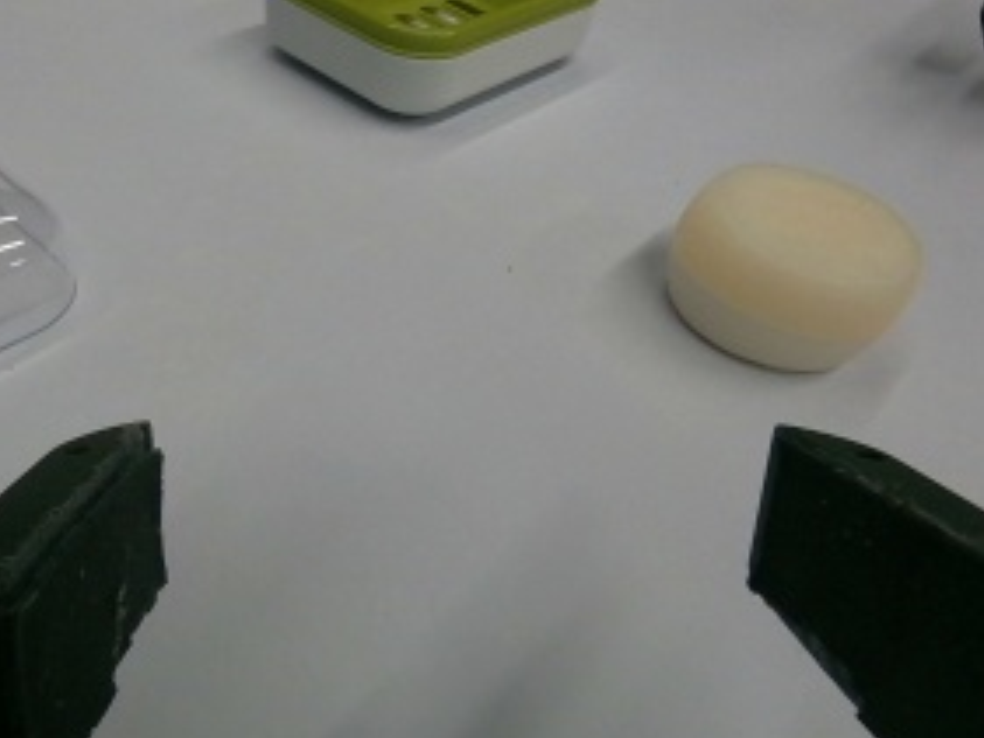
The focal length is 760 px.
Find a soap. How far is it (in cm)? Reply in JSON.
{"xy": [793, 264], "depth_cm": 20.8}
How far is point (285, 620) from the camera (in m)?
0.16
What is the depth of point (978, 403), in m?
0.23
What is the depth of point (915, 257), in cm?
21.7
